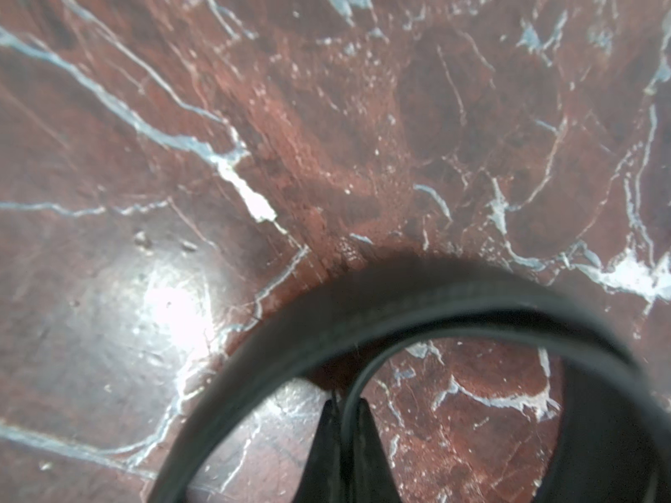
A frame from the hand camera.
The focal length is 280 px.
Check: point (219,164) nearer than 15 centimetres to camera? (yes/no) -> Yes.
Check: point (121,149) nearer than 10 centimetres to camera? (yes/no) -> Yes.
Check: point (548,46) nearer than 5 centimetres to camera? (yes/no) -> No.
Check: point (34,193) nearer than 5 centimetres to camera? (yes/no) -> No.
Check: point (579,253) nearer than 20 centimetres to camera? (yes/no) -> Yes.
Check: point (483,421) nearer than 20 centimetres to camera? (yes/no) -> Yes.
